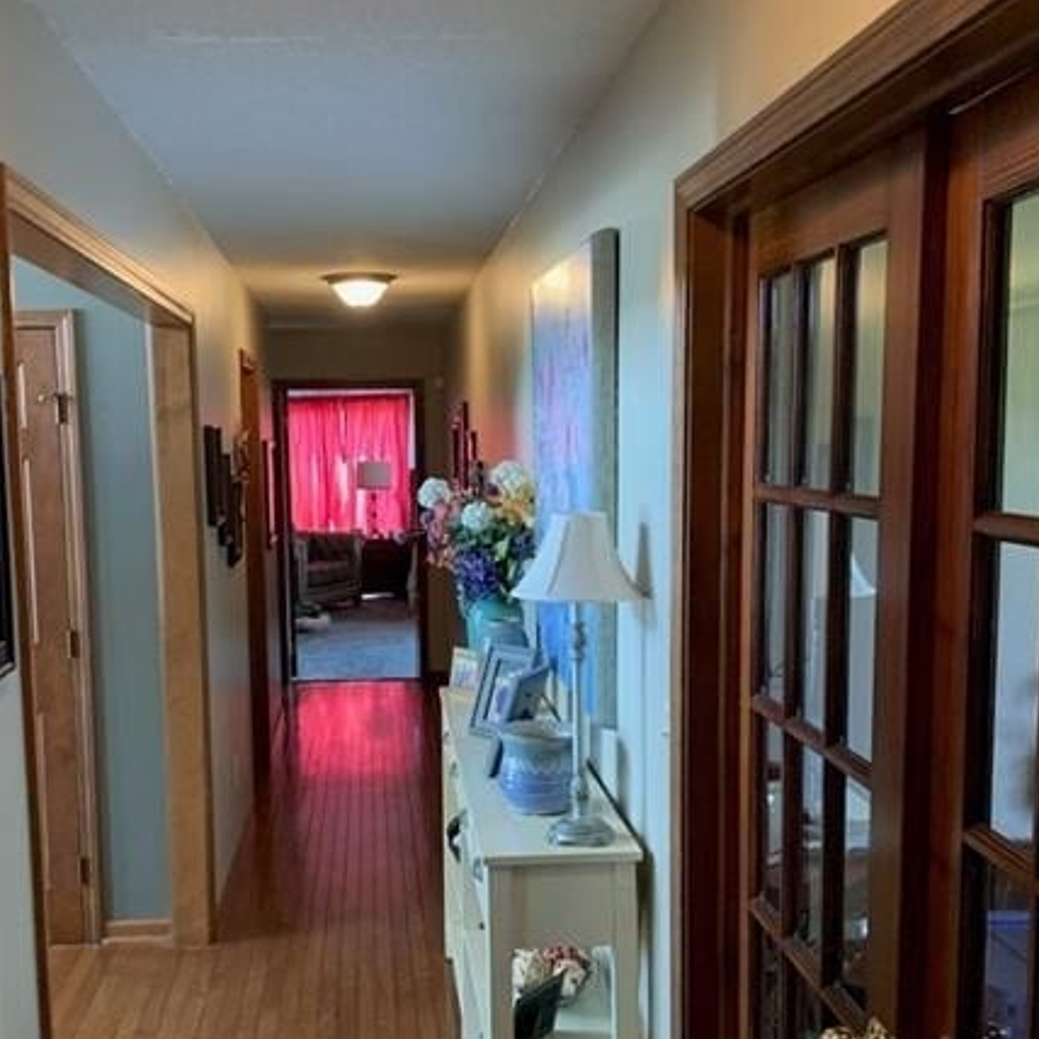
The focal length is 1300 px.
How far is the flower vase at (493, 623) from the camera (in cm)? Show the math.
Edges: (463, 626), (525, 626)
Real span ≈ 19.3 cm
Span in pixels = 525 - 463 = 62 px
Distance = focal length × real span / span in pixels = 1300 × 19.3 / 62 = 404.7 cm
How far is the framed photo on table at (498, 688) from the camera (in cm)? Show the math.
Edges: (502, 642), (491, 732)
Real span ≈ 24.3 cm
Span in pixels = √((502 - 491)² + (732 - 642)²) = 91 px
Distance = focal length × real span / span in pixels = 1300 × 24.3 / 91 = 347.1 cm
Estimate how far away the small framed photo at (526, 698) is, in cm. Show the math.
Edges: (523, 669), (522, 721)
Real span ≈ 12.9 cm
Span in pixels = √((523 - 522)² + (721 - 669)²) = 52 px
Distance = focal length × real span / span in pixels = 1300 × 12.9 / 52 = 322.5 cm
